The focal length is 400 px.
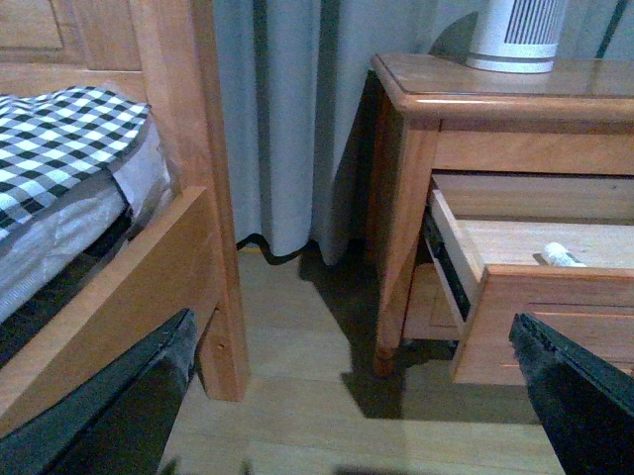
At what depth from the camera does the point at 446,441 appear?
0.610 m

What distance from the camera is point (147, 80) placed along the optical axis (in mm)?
377

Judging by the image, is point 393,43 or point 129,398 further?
point 393,43

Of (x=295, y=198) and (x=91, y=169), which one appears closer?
(x=91, y=169)

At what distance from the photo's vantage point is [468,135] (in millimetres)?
454

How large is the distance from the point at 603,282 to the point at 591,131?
255 millimetres

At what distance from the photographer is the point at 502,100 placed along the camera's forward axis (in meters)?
0.420

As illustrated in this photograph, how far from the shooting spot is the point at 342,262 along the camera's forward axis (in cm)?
101.0

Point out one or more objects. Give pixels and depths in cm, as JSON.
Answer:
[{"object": "checked cover", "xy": [69, 139], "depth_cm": 30.2}]

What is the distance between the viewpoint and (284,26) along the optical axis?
69.5 centimetres

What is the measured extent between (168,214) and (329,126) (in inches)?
20.11

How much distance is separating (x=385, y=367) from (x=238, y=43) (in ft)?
2.025

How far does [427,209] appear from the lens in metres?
0.486

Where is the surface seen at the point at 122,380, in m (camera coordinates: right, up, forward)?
(-0.036, -0.026, 0.073)

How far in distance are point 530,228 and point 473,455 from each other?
14.32 inches

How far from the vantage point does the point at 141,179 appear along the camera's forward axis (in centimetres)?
33.8

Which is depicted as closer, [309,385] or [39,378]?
[39,378]

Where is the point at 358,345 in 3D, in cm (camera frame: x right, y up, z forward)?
(8.1, -20.2, 77.6)
